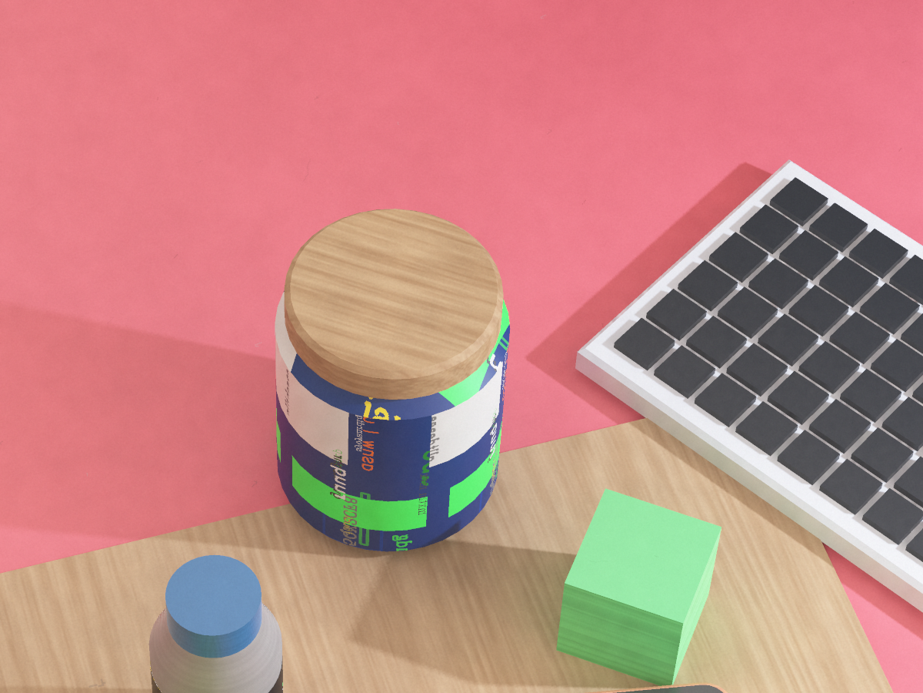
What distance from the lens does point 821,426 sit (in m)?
1.067

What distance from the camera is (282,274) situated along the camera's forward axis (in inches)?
44.21

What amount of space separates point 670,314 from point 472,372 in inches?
5.52

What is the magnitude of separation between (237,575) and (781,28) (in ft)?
1.333

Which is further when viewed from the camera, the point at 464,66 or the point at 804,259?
the point at 464,66

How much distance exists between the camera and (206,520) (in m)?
1.052

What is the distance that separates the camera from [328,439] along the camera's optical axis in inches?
39.12

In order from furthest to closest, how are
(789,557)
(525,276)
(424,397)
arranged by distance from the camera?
(525,276)
(789,557)
(424,397)

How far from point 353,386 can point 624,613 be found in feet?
0.392

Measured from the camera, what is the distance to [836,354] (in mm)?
1088

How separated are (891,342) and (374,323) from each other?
0.225 m

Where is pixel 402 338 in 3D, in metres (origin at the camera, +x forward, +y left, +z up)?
(0.971, 0.019, 0.003)

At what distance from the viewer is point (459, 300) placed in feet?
3.223

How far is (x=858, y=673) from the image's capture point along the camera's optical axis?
1.020m

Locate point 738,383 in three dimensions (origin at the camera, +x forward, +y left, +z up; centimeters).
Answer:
(108.2, -10.2, -1.3)

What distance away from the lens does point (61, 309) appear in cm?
110.8

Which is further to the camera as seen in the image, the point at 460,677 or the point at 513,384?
the point at 513,384
